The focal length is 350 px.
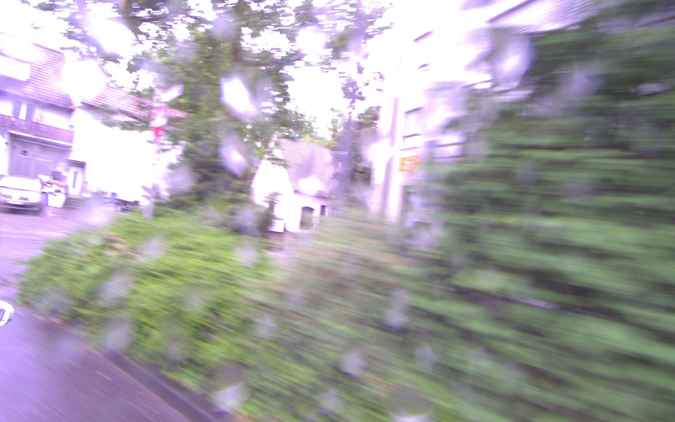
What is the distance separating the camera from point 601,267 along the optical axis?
4.82ft

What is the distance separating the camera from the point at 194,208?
6.09m

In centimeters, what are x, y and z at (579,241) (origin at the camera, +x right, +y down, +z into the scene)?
(113, 9, 163)

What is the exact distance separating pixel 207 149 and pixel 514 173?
19.1 feet

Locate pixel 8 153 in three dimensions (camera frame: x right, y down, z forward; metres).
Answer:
(-21.91, -4.24, 22.97)

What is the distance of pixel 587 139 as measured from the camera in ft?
6.00

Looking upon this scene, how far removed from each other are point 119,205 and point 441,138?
27775 millimetres

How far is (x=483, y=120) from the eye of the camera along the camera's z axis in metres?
2.07

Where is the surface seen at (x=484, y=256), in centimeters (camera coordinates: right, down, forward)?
(84, 20, 201)

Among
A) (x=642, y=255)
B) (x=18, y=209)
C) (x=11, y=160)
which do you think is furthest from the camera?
(x=11, y=160)

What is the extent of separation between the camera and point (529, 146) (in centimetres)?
177

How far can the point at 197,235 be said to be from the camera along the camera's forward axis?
171 inches

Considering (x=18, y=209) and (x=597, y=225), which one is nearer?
(x=597, y=225)

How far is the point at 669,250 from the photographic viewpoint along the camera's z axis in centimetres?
139

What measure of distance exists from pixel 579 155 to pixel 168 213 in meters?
5.99

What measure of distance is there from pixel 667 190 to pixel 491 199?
807 millimetres

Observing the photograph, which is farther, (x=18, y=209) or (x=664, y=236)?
(x=18, y=209)

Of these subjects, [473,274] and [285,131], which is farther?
[285,131]

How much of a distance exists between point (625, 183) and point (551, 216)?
336 mm

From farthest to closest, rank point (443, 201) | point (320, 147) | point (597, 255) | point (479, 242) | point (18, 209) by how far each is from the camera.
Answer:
point (320, 147) → point (18, 209) → point (443, 201) → point (479, 242) → point (597, 255)

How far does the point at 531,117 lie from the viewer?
1.95 meters

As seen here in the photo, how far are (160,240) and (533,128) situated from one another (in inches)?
151

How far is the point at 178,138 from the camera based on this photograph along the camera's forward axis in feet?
25.9
